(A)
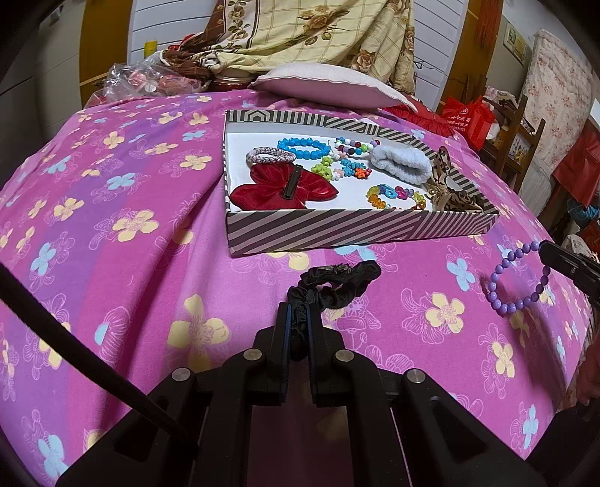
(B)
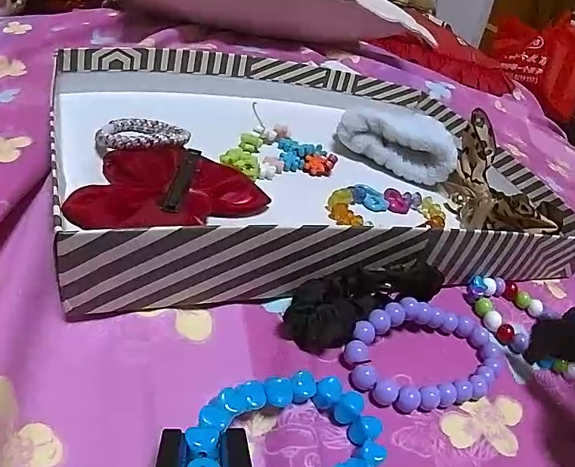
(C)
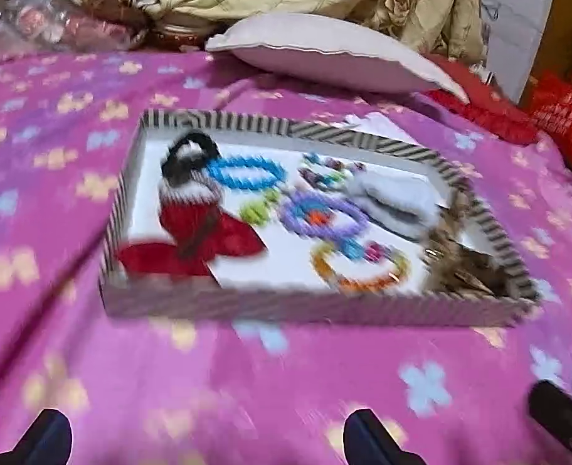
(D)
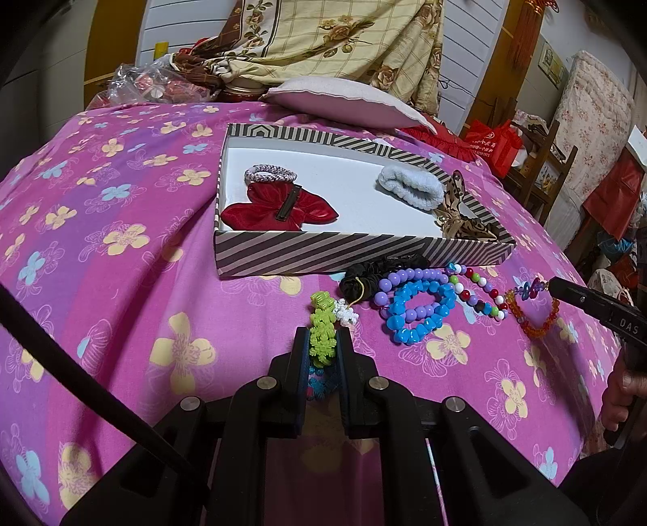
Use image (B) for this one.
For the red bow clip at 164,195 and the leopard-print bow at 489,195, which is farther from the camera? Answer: the leopard-print bow
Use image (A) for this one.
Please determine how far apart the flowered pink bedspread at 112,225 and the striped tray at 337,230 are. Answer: 7.3 in
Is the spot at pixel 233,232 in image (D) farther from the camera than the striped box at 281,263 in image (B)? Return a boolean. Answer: false
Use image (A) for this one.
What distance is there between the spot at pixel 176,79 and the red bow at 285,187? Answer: 30.7 in
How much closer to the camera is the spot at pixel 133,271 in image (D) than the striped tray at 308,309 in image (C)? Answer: 4.4 in
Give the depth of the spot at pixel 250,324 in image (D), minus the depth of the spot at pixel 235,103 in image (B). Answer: -8.4 in
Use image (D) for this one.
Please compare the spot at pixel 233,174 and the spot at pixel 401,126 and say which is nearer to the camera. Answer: the spot at pixel 233,174
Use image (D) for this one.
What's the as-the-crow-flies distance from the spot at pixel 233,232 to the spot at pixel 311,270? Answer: 2.4 in
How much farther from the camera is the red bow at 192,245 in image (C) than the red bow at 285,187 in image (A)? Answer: 2.5 in
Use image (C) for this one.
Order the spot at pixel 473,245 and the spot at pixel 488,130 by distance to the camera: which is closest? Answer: the spot at pixel 473,245
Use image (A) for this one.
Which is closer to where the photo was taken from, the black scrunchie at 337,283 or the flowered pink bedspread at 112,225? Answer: the black scrunchie
